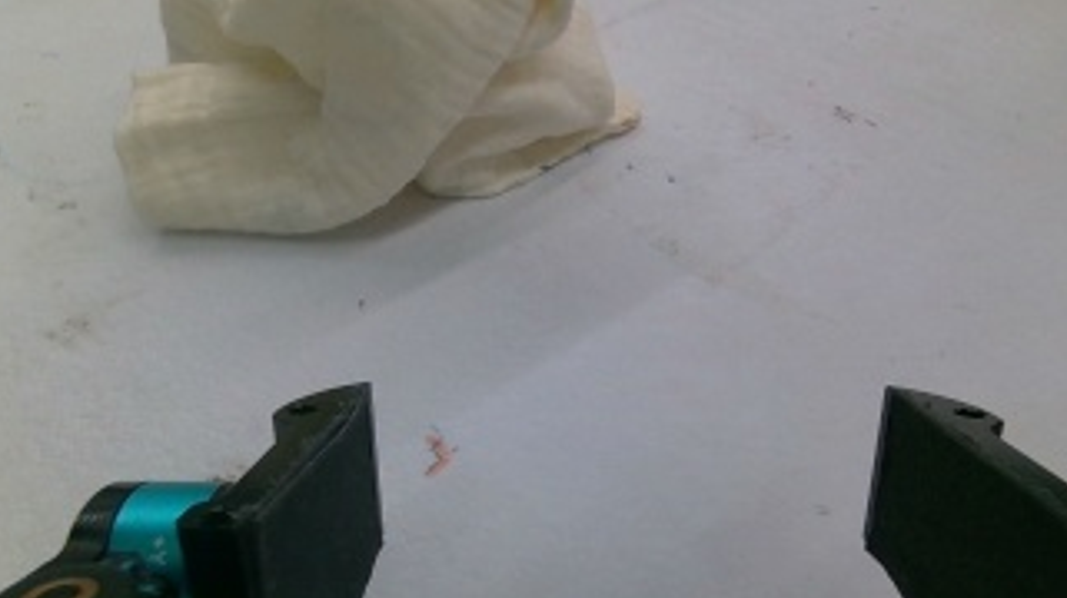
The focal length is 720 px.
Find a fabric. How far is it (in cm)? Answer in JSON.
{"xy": [327, 101], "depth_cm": 18.7}
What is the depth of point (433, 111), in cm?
18.4
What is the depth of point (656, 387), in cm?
17.6
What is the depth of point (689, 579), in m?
0.145
